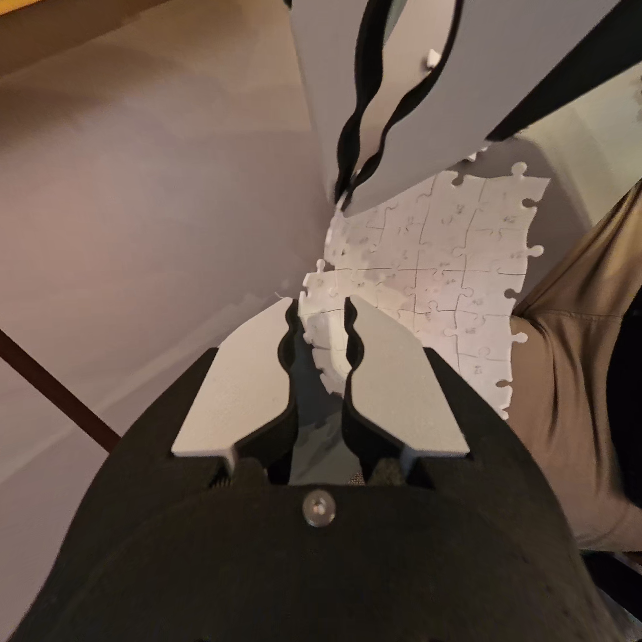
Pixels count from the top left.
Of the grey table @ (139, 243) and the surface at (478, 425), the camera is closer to the surface at (478, 425).
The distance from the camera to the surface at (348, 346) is 4.0 inches.
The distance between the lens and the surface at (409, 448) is 2.5 inches.
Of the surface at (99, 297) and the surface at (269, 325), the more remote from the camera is the surface at (99, 297).
